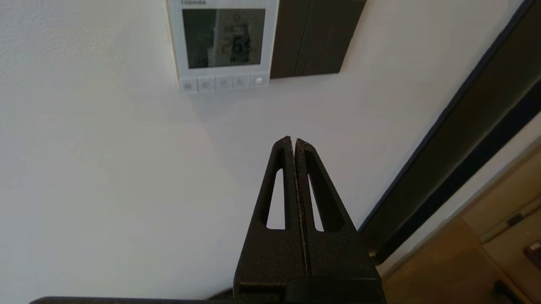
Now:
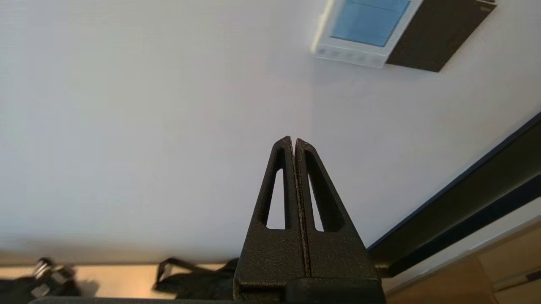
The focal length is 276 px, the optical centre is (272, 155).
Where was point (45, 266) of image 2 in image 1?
out of view
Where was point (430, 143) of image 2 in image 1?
[364, 141]
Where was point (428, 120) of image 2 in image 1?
[351, 120]
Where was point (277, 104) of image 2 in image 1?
[169, 150]
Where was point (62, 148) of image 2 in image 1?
out of view
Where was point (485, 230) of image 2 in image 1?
[454, 199]
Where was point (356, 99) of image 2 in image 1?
[260, 122]
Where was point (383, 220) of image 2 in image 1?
hidden
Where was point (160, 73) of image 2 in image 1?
out of view
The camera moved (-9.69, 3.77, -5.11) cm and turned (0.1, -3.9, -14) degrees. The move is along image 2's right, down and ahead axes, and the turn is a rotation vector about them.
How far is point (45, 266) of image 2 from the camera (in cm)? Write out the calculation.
Match in image 1: out of view, so can't triangulate
Depth ≈ 68.1 cm
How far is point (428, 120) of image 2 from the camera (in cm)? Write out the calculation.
Match in image 1: (351, 120)
Lens distortion: small
Corrected for the turn = (351, 120) rotated by (-0.1, 3.9, 14) degrees = (378, 143)
Shift in x = 378 - 428 = -50 px
Pixels from centre = 378 - 272 = 106 px
Depth = (focal length * move right - pixels from centre * move ahead) / shift = (276 * (-9.69) - 106 * (-5.11)) / (-50) = (-2674.44 - (-541.66)) / (-50) = -2132.78 / (-50) = 42.7 cm
